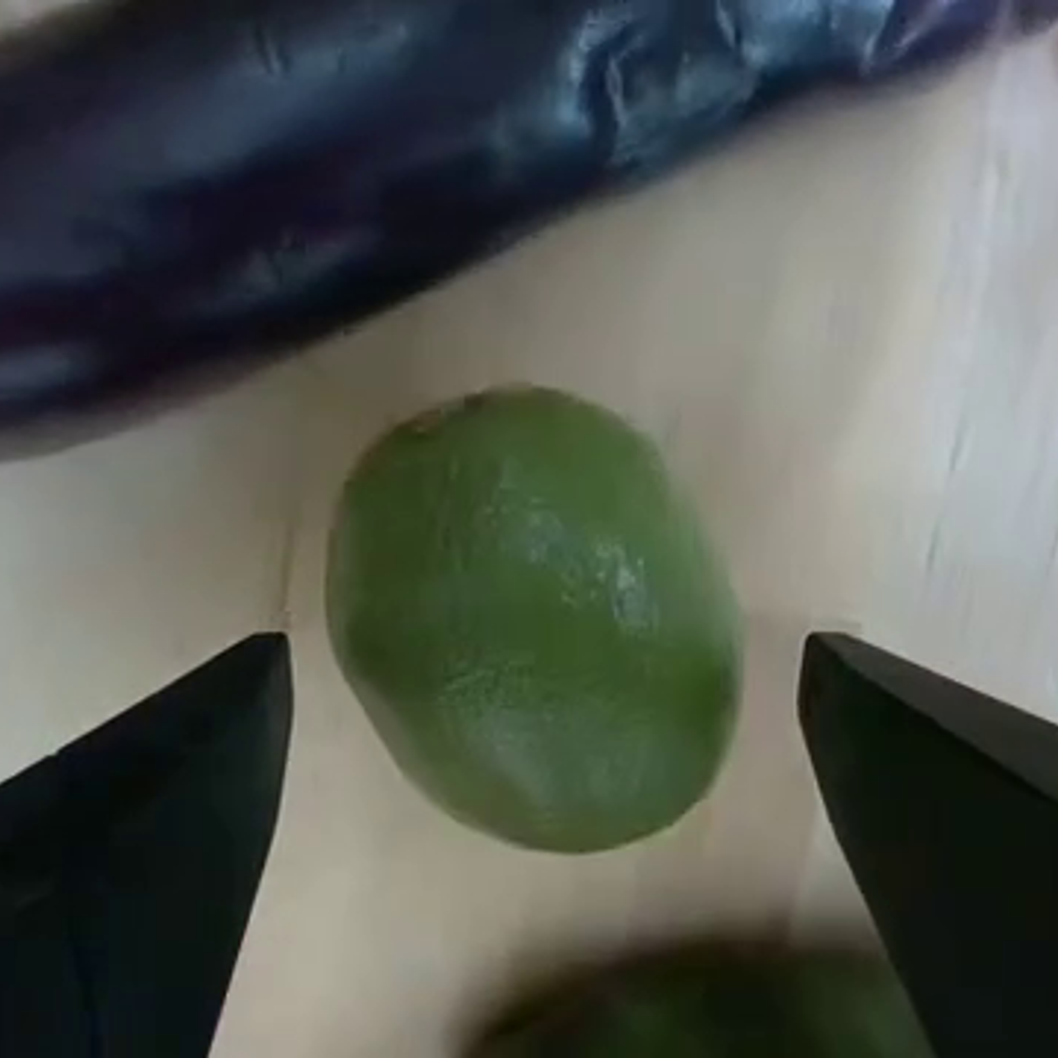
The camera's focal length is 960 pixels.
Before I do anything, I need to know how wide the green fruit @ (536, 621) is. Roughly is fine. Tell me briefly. The green fruit @ (536, 621) measures 4 centimeters across.
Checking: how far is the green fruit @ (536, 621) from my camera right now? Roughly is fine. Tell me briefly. The green fruit @ (536, 621) has a depth from the camera of 10 centimeters.
